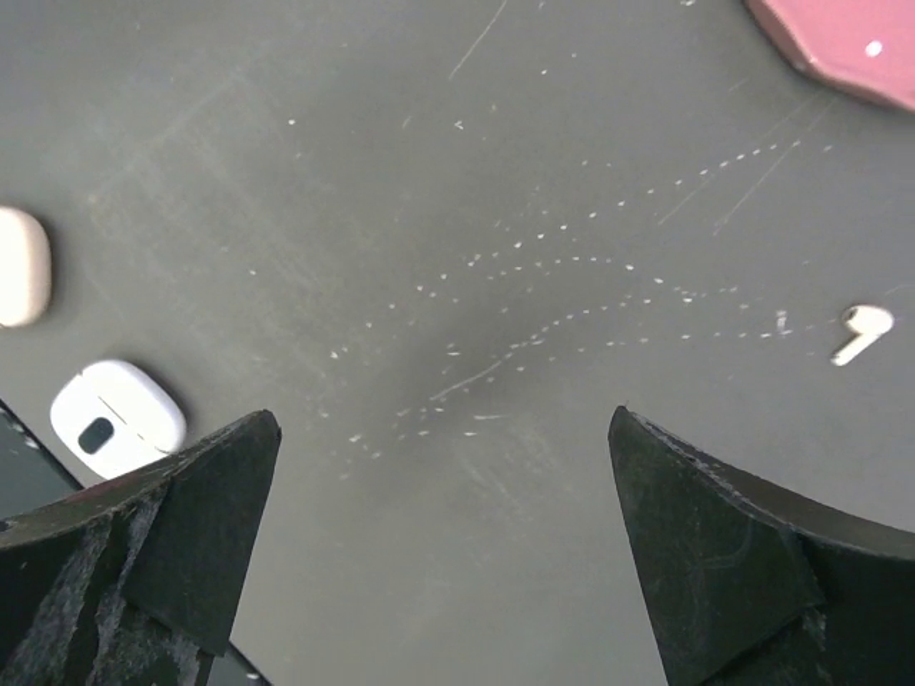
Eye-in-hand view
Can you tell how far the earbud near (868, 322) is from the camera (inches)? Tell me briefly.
Around 10.6 inches.

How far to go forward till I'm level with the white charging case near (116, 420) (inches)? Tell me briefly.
Still 2.0 inches.

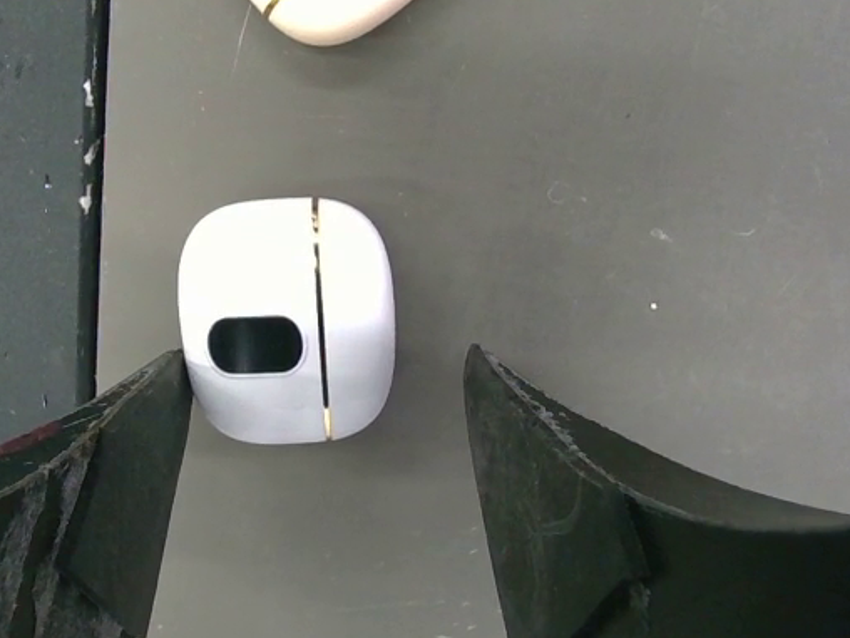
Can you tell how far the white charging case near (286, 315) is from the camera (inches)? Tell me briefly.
Around 5.1 inches.

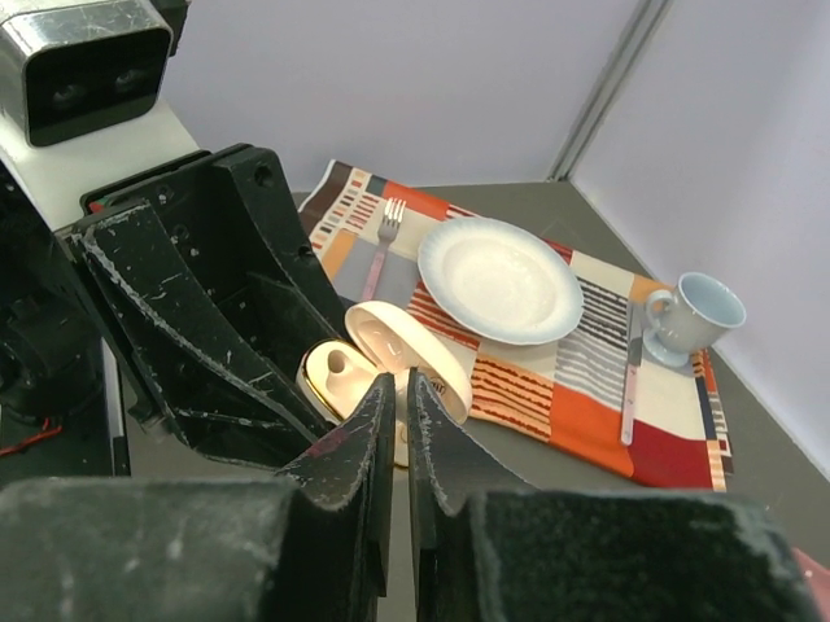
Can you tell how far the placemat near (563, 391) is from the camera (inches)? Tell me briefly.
Around 22.1 inches.

